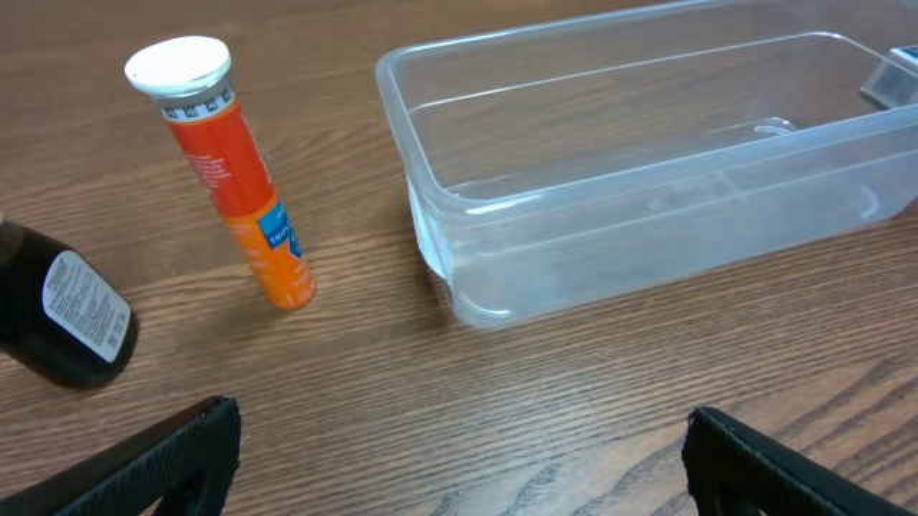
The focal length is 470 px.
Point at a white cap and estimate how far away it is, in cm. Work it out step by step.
Pixel: (180, 65)
Edges: (130, 83), (227, 51)
Size in pixels = √((227 − 130)² + (83 − 51)²) = 102 px
Actual size ≈ 3.3 cm
Distance from the camera = focal length × actual size / size in pixels = 470 × 3.3 / 102 = 15.2 cm
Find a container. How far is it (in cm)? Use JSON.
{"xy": [646, 144], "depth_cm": 34.3}
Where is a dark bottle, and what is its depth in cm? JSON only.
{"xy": [68, 320], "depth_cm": 20.3}
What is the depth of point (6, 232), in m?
0.185
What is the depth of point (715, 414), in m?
0.088
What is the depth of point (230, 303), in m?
0.264
